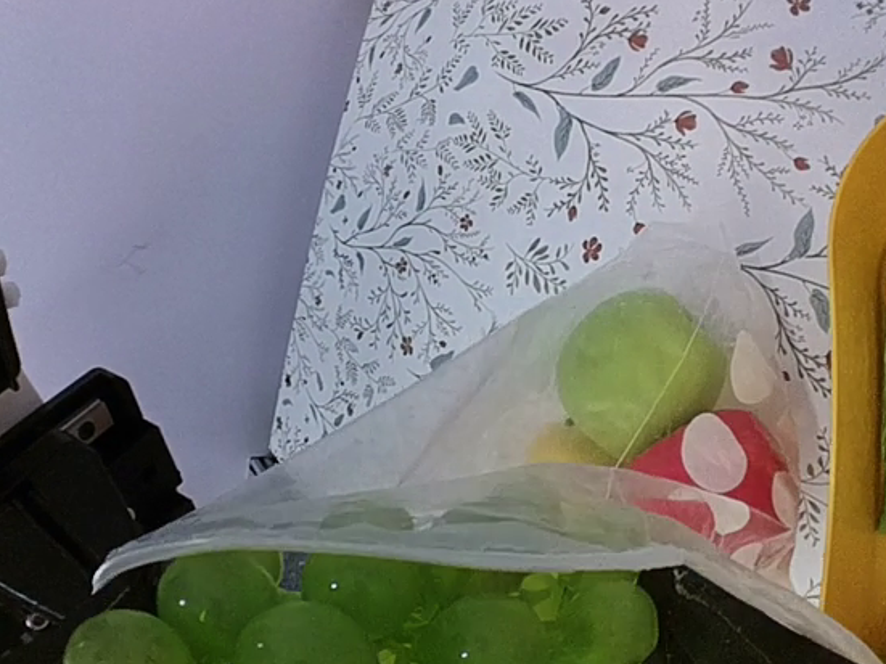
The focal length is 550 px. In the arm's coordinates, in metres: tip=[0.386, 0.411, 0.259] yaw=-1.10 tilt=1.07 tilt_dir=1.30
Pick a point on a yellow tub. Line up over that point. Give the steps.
Yellow tub: pixel (862, 283)
Going straight down, the gripper lands at: (405, 585)
Error right in the image ≈ 0.062 m
Error up in the image ≈ 0.069 m
Image right, in the arm's axes = (cos(yaw), sin(yaw)) = (cos(-1.10), sin(-1.10)) = (0.454, -0.891)
Image up, in the arm's axes = (-sin(yaw), cos(yaw)) = (0.891, 0.454)
Move = error right × image right + error up × image up = 0.062 × (0.454, -0.891) + 0.069 × (0.891, 0.454) = (0.090, -0.024) m
Goal = tip + move = (0.386, 0.411) + (0.090, -0.024) = (0.476, 0.387) m
Length of the move = √(0.090² + (-0.024)²) = 0.093 m
Already lined up (within 0.02 m)? 0.093 ≥ 0.02, so no
